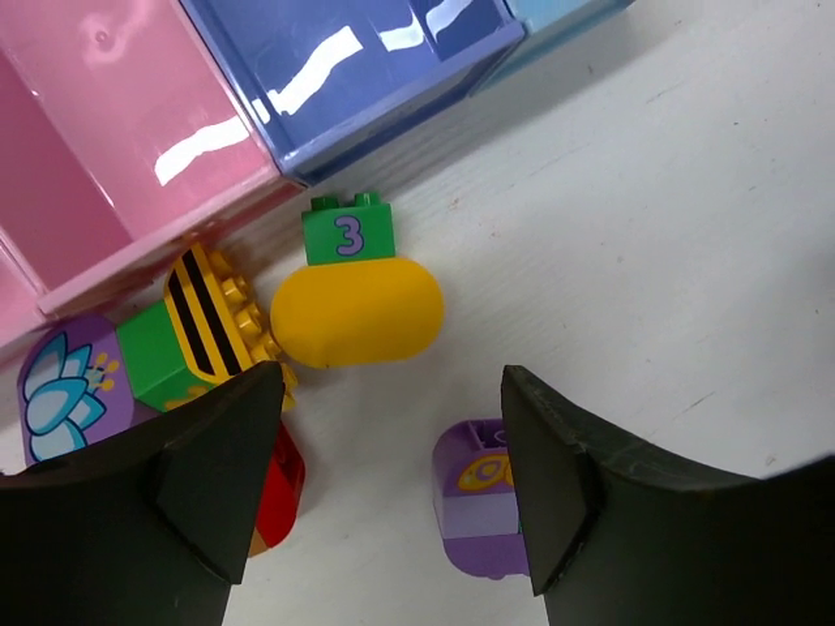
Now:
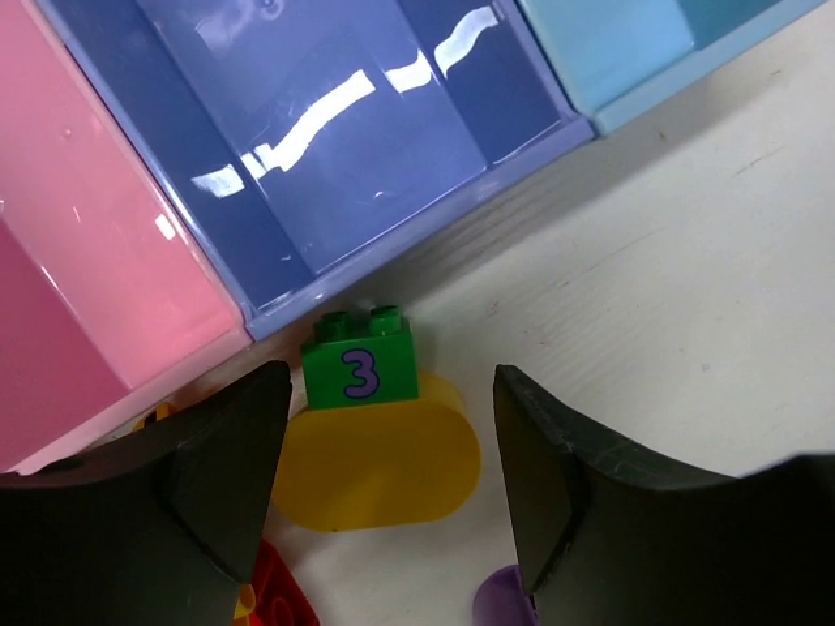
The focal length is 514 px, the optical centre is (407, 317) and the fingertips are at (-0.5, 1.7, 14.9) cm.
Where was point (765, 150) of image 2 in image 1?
[669, 84]
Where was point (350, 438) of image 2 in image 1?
[339, 288]
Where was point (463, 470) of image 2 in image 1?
[429, 316]
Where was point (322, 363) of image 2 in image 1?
[319, 226]
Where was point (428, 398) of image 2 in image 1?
[403, 257]
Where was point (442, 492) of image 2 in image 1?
[412, 334]
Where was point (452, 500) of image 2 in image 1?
[419, 341]
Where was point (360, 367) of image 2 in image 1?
[349, 230]
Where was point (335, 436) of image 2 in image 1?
[328, 286]
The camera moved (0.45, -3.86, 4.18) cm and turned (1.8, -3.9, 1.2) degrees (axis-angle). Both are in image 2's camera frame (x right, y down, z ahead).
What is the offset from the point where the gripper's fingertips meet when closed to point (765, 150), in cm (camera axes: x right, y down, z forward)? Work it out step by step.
In image 1: (669, 84)
Lens distortion: small
Without the rotation = (669, 84) rotated by (-1.8, 3.9, -1.2) degrees = (706, 89)
Parallax in y = 89 - 150 = -61 px
Pixels from centre = 89 - 317 = -228 px
Depth = (focal length · move down - pixels from centre · move ahead) / parallax = (514 · (-3.86) - (-228) · 4.18) / (-61) = (-1984.04 - (-953.04)) / (-61) = -1031 / (-61) = 16.9 cm
Right of the camera ≈ 11.9 cm
Down from the camera ≈ -5.6 cm
Offset = (right, down, depth) - fingertips = (11.9, -5.6, 16.9) - (-0.5, 1.7, 14.9) = (12.4, -7.3, 2.0) cm
If I closed now, would that point be between the fingertips? no
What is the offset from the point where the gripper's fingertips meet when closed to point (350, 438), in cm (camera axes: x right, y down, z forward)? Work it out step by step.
In image 1: (339, 288)
Lens distortion: small
Without the rotation = (339, 288) rotated by (-1.8, 3.9, -1.2) degrees = (374, 305)
Parallax in y = 305 - 438 = -133 px
Pixels from centre = 305 - 317 = -12 px
Depth = (focal length · move down - pixels from centre · move ahead) / parallax = (514 · (-3.86) - (-12) · 4.18) / (-133) = (-1984.04 - (-50.16)) / (-133) = -1933.88 / (-133) = 14.5 cm
Right of the camera = (x - centre x) · depth / focal length = (350 - 407) · 14.5 / 514 = -1.6 cm
Down from the camera = (y - centre y) · depth / focal length = (438 - 317) · 14.5 / 514 = 3.4 cm
Offset = (right, down, depth) - fingertips = (-1.6, 3.4, 14.5) - (-0.5, 1.7, 14.9) = (-1.1, 1.7, -0.4) cm
If I closed now, would that point be between the fingertips? yes
